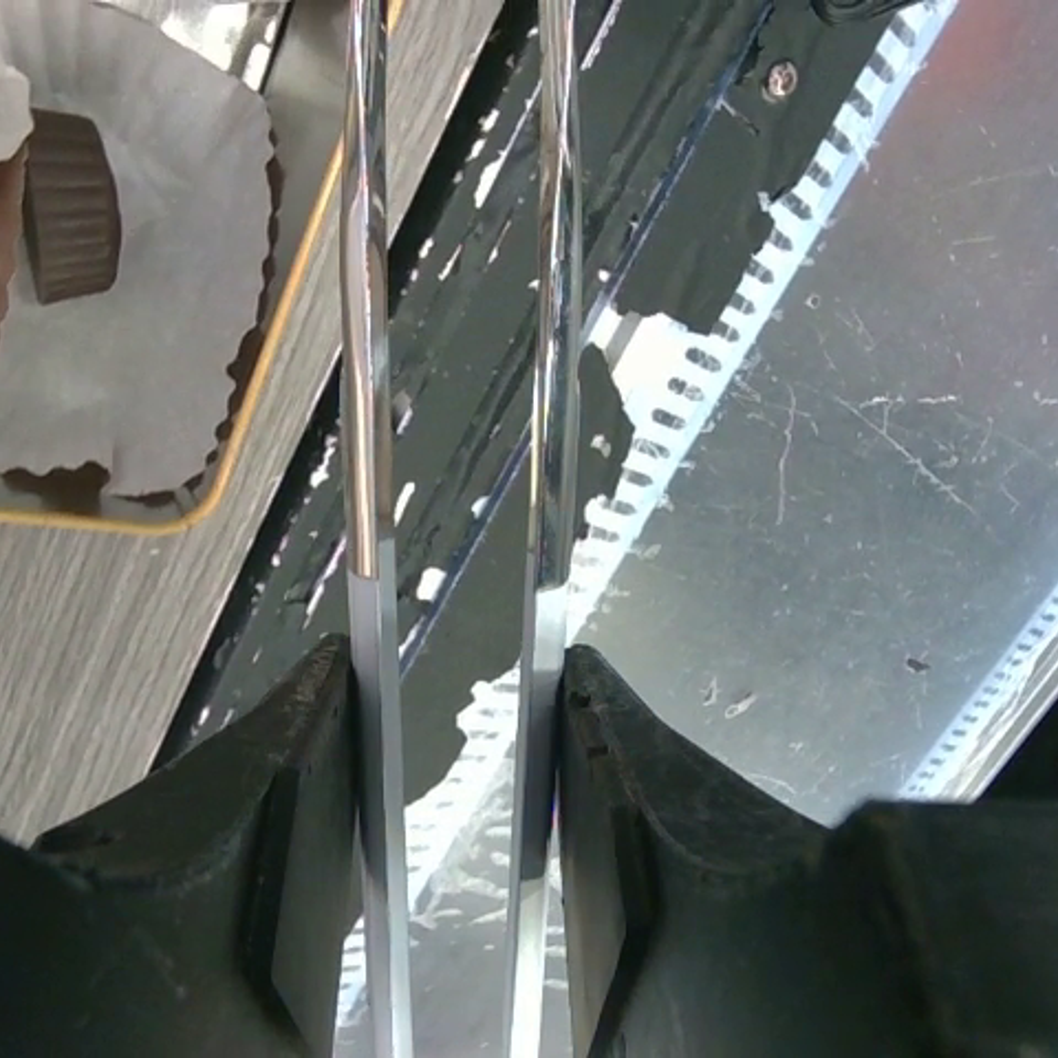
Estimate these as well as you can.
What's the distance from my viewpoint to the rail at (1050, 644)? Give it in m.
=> 0.574
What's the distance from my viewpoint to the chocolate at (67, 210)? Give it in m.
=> 0.173
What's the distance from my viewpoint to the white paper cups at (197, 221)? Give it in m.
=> 0.194
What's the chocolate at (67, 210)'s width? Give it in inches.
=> 0.7
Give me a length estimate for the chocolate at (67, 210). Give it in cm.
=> 3.3
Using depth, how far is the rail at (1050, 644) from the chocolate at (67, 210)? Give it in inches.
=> 23.6
